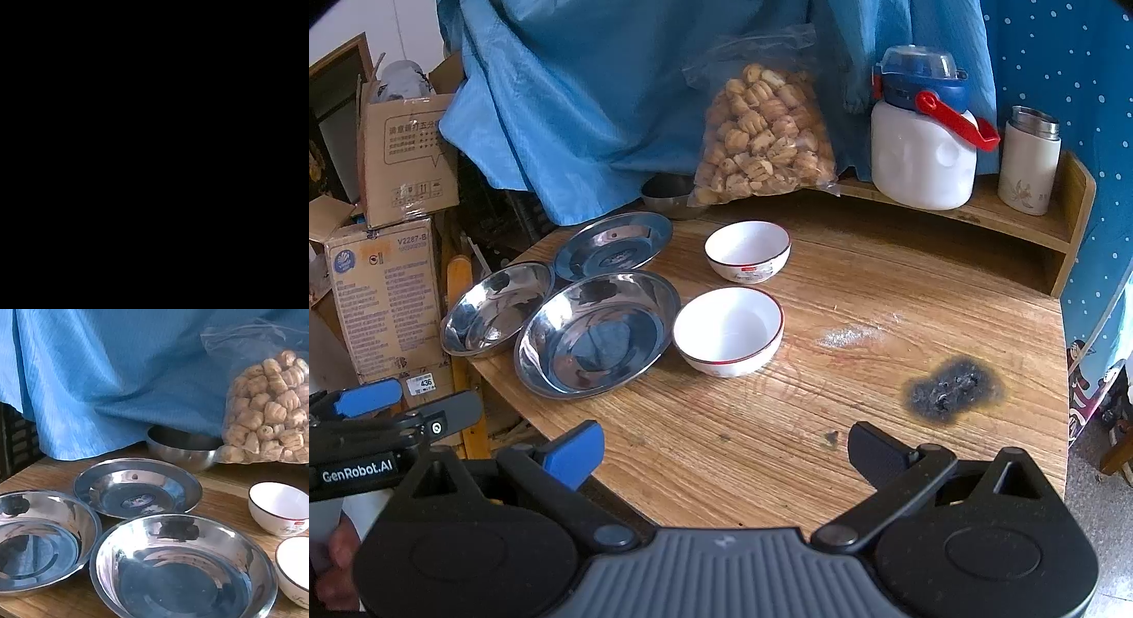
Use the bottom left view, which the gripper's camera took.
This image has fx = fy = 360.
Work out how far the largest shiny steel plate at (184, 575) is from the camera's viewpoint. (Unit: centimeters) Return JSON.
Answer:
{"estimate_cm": 31.6}
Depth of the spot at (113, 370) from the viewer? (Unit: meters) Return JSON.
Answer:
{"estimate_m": 0.562}
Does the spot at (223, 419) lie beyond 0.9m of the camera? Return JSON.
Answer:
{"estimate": false}
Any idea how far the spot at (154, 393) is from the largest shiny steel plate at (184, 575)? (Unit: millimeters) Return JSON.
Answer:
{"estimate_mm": 346}
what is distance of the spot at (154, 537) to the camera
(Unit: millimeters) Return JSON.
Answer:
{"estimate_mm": 351}
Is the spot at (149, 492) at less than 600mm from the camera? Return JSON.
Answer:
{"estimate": true}
